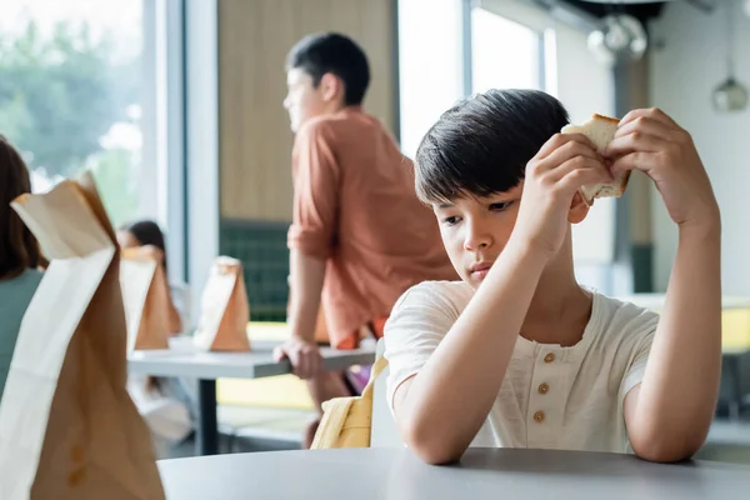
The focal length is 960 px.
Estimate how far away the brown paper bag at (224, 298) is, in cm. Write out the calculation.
Endpoints: (221, 256), (221, 351)
Actual size ≈ 24.4 cm
Size in the image = 351 - 256 = 95 px
Distance from the camera = focal length * actual size / size in the image = 960 * 24.4 / 95 = 246.6 cm
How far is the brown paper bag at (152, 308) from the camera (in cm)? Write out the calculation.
Endpoints: (138, 246), (155, 349)
Actual size ≈ 26.8 cm
Size in the image = sqrt((155 - 138)^2 + (349 - 246)^2) = 104 px
Distance from the camera = focal length * actual size / size in the image = 960 * 26.8 / 104 = 247.4 cm
